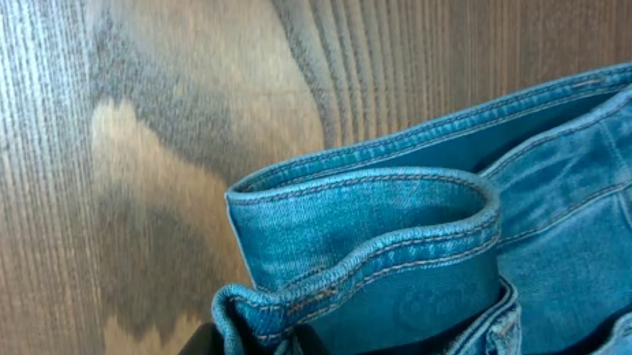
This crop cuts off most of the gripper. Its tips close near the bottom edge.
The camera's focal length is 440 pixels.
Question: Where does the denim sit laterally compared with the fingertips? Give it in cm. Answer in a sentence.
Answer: My estimate is 12.5 centimeters to the right.

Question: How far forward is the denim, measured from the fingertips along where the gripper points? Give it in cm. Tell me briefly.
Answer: Estimated 8.5 centimeters.

